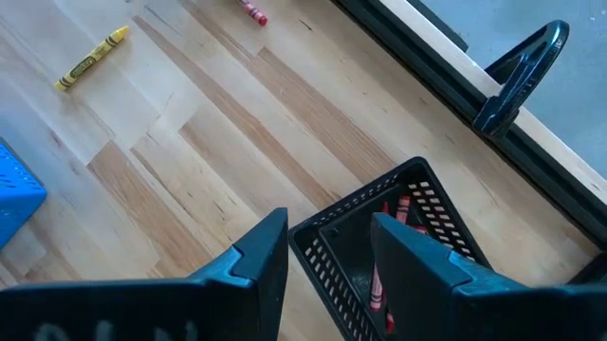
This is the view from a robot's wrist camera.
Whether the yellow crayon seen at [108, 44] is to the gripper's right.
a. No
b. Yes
a. No
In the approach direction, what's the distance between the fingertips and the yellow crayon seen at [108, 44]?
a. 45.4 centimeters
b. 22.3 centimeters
b. 22.3 centimeters
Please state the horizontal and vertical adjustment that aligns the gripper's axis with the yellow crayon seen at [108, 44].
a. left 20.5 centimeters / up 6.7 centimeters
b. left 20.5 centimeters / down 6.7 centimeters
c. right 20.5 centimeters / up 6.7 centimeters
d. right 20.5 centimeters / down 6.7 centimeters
a. left 20.5 centimeters / up 6.7 centimeters
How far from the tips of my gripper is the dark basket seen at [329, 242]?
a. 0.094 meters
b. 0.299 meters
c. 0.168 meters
c. 0.168 meters
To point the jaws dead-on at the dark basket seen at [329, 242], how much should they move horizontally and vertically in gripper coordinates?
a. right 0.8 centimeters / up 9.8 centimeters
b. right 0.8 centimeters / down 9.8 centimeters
b. right 0.8 centimeters / down 9.8 centimeters
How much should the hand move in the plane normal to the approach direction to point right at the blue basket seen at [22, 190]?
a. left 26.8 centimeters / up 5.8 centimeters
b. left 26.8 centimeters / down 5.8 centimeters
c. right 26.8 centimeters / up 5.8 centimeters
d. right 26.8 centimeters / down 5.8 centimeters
b. left 26.8 centimeters / down 5.8 centimeters
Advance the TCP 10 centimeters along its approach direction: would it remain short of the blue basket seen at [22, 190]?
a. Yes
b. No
a. Yes
